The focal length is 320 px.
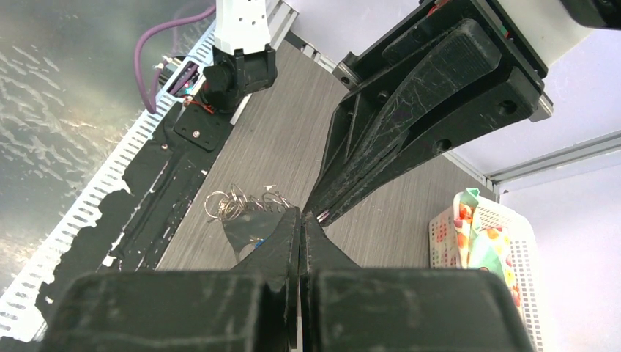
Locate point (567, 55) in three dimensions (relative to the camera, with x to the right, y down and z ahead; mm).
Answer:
(499, -238, 600)

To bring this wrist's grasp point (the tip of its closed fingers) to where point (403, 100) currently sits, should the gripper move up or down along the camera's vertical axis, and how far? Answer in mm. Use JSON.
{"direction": "up", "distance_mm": 55}

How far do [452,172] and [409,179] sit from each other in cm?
16.2

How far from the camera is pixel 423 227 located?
0.701 m

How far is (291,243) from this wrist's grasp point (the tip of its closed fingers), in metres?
0.049

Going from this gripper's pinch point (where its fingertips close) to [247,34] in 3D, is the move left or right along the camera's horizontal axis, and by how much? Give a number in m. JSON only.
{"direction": "left", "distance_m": 0.074}

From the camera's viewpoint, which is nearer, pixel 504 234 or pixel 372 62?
pixel 372 62

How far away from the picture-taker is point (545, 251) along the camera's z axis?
2.393 feet

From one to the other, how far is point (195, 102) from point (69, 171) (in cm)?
20.3

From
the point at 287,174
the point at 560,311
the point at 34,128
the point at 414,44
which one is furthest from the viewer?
the point at 560,311

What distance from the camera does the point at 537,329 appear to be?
0.641 m

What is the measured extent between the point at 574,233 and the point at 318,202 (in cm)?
79.4

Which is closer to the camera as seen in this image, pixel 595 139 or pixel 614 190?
pixel 614 190

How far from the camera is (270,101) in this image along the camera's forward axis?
605mm

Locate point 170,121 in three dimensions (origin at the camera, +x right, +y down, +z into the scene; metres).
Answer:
(-0.213, -0.092, 0.495)

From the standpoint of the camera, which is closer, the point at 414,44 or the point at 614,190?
the point at 414,44

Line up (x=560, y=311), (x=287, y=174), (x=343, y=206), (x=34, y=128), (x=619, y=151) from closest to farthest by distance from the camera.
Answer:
1. (x=343, y=206)
2. (x=34, y=128)
3. (x=287, y=174)
4. (x=560, y=311)
5. (x=619, y=151)

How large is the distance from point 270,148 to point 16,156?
0.349 metres

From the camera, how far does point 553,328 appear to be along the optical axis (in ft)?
2.098

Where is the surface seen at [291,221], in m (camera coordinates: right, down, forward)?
(-0.006, 0.016, 0.127)

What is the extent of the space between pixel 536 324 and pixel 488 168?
1.439ft

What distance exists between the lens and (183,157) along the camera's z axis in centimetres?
49.0

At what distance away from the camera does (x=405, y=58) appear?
0.519 feet

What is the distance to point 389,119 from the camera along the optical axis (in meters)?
0.156

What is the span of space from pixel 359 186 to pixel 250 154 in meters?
0.401

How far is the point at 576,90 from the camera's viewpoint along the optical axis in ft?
2.135

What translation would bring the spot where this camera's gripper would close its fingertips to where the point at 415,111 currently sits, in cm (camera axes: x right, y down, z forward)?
(5.5, -5.1, 0.2)
